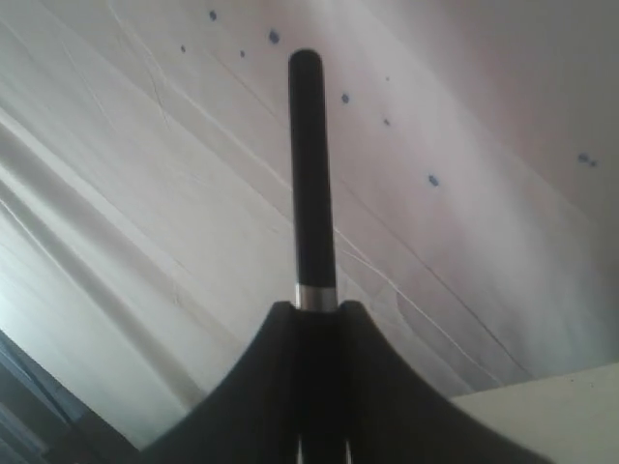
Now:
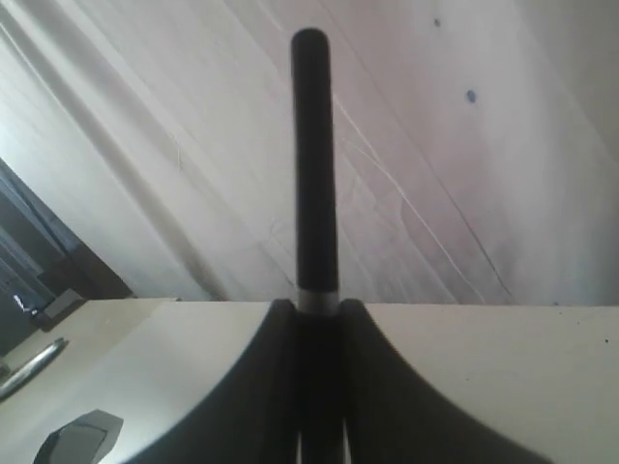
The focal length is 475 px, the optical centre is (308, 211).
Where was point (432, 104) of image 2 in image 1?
[402, 195]
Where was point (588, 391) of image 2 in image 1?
out of view
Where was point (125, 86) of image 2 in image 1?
[117, 234]
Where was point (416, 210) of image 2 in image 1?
[412, 301]
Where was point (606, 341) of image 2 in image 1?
out of view
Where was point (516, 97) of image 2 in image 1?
[474, 174]
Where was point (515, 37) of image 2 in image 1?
[457, 122]
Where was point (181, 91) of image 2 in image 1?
[170, 228]
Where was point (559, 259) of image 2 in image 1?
[564, 325]
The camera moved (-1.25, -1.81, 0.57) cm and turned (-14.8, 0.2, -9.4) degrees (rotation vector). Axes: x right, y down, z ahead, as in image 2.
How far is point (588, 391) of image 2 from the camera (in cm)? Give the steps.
Same point in image 1: out of view, so can't triangulate
Depth ≈ 26.4 cm
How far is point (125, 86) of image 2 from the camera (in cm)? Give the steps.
Same point in image 1: (117, 234)
Lens distortion: small
With the camera's turn undone = (117, 234) rotated by (14.8, -0.2, 9.4) degrees = (118, 77)
Disparity in y = 77 − 86 = -9 px, too small to triangulate
Depth ≈ 76.8 cm
